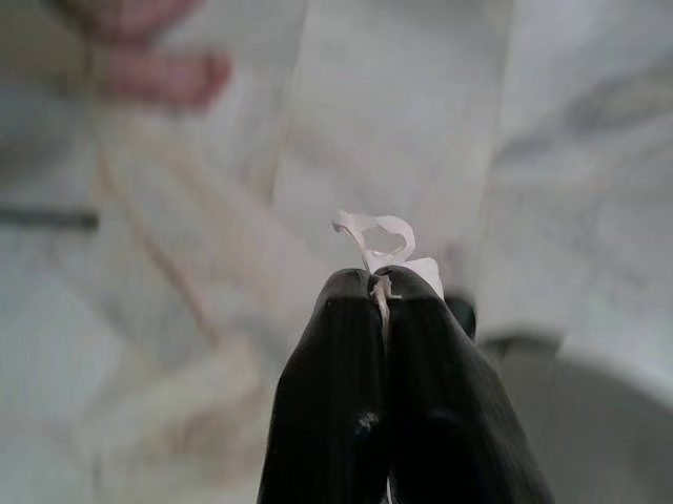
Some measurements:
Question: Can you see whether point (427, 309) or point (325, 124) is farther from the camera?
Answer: Point (325, 124)

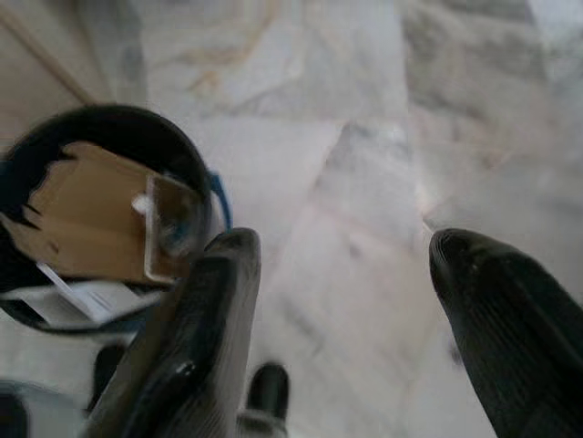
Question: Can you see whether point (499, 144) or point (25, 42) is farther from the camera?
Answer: Point (499, 144)

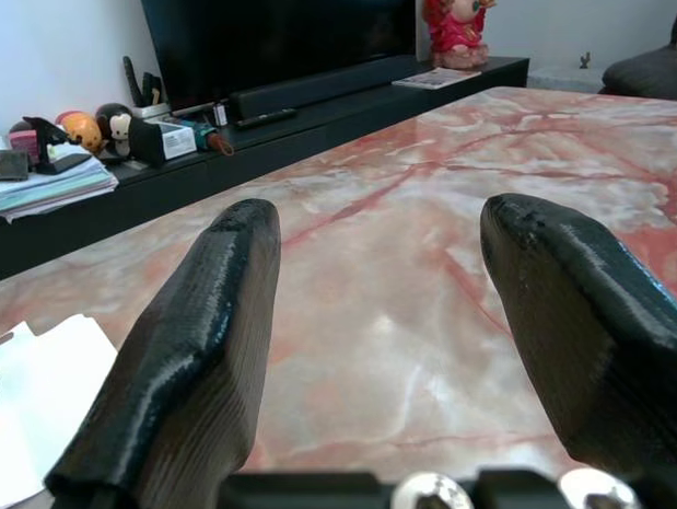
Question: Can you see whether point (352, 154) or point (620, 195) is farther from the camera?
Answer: Point (352, 154)

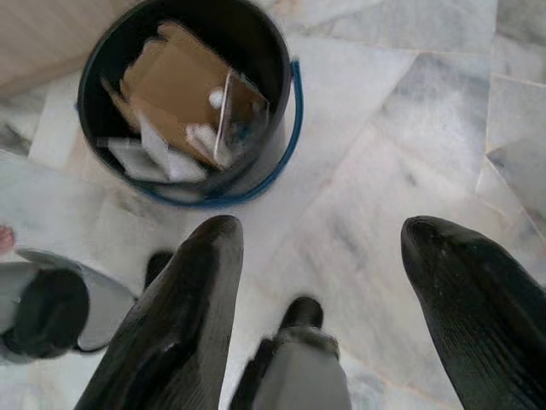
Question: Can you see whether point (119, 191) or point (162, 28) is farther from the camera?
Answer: Point (119, 191)

